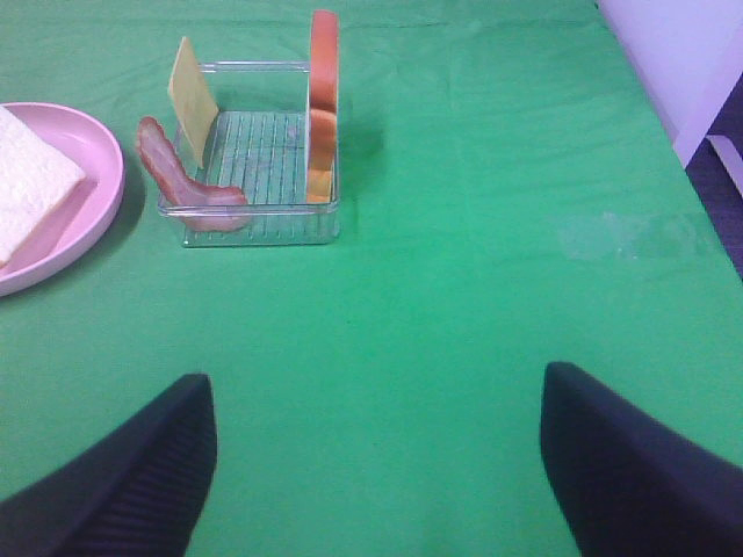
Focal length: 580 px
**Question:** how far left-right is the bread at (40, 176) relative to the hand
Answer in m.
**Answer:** 0.252 m to the left.

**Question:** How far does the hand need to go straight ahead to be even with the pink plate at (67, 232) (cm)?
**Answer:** 33.2 cm.

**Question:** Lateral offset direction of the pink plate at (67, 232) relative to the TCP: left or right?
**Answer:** Left.

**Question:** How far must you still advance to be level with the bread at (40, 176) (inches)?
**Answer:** 14.0 in.

